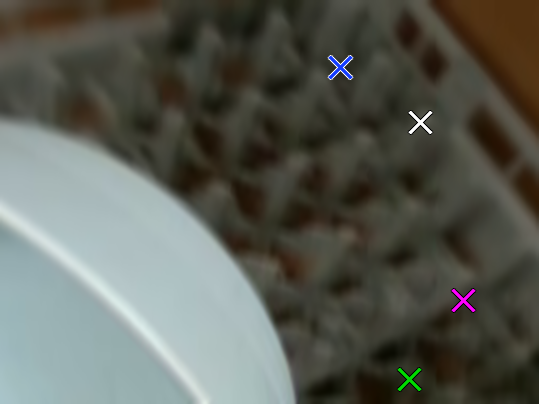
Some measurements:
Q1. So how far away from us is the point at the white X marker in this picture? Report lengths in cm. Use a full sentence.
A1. The picture puts the point at the white X marker at a depth of 52.6 centimetres.

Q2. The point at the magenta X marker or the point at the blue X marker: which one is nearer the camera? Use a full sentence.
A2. Between the point at the magenta X marker and the point at the blue X marker, the lens is nearest to the point at the magenta X marker.

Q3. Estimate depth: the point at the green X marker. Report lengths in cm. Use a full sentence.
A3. The camera sees the point at the green X marker at a depth of 43.7 centimetres.

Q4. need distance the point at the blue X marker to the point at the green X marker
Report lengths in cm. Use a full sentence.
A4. The actual distance between the point at the blue X marker and the point at the green X marker is close to 25.3 centimetres.

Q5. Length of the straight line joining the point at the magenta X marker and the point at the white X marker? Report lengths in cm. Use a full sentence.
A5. The direct distance between the point at the magenta X marker and the point at the white X marker works out to 13.8 centimetres.

